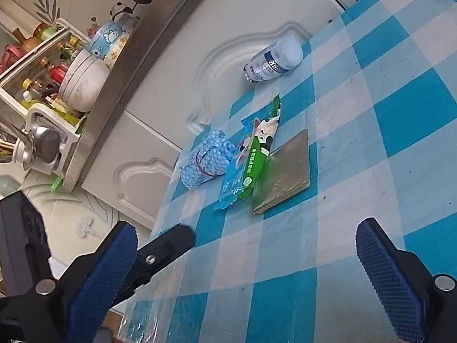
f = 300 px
<question>Teleop here, how wide is the white plastic bottle near [280, 56] so I can set the jaws? Give it in millimetres.</question>
<answer>Maybe 40 millimeters.</answer>
<question>Range to the white plastic bottle near [280, 56]? Give it in millimetres.</question>
<answer>The depth is 356 millimeters.</answer>
